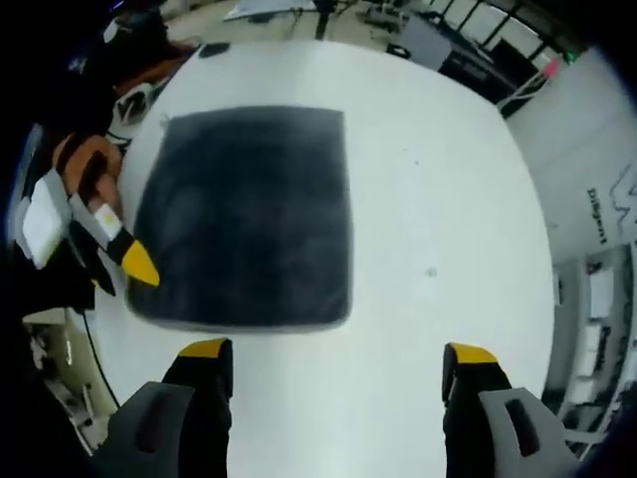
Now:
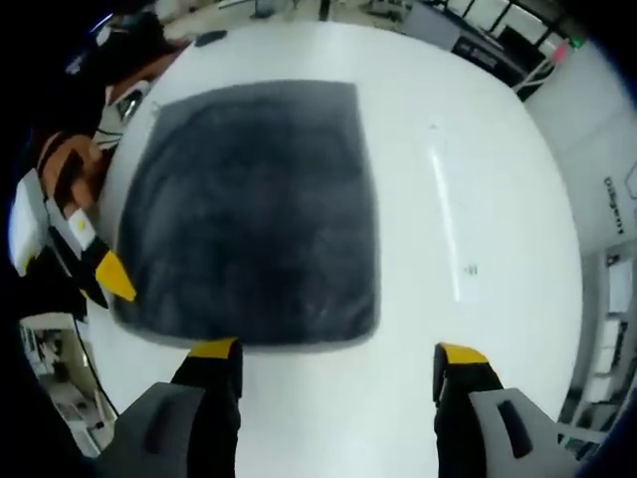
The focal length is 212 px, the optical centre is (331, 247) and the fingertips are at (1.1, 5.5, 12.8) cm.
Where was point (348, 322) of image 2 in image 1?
[326, 309]
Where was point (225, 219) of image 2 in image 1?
[227, 224]
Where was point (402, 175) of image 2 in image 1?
[376, 193]
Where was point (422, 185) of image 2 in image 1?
[393, 201]
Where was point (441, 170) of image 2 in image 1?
[412, 188]
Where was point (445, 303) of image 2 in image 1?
[412, 299]
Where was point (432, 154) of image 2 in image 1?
[405, 174]
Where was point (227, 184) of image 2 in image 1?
[228, 194]
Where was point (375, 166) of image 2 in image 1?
[354, 186]
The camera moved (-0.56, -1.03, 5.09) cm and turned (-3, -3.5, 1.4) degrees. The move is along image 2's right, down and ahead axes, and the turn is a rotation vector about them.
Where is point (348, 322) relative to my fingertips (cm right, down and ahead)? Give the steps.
Same point in image 1: (326, 309)
Lens distortion: small
Corrected for the turn = (326, 309) rotated by (3, 3.5, -1.4) degrees = (340, 297)
Parallax in y = 297 - 322 = -25 px
Pixels from centre = 297 - 247 = 50 px
Depth = (focal length * move down - pixels from centre * move ahead) / parallax = (212 * (-1.03) - 50 * 5.09) / (-25) = (-218.36 - 254.5) / (-25) = -472.86 / (-25) = 18.9 cm
Right of the camera: about 1.6 cm
Down from the camera: about 6.9 cm
From the fingertips = (right, down, depth) - fingertips = (1.6, 6.9, 18.9) - (1.1, 5.5, 12.8) = (0.5, 1.4, 6.1) cm
Between the fingers? no
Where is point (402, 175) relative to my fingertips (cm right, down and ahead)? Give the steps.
Same point in image 1: (376, 193)
Lens distortion: too large to triangulate
Depth: about 24.0 cm
Right of the camera: about 8.7 cm
Down from the camera: about -8.9 cm
From the fingertips = (right, down, depth) - fingertips = (8.7, -8.9, 24.0) - (1.1, 5.5, 12.8) = (7.6, -14.4, 11.2) cm
Between the fingers? no
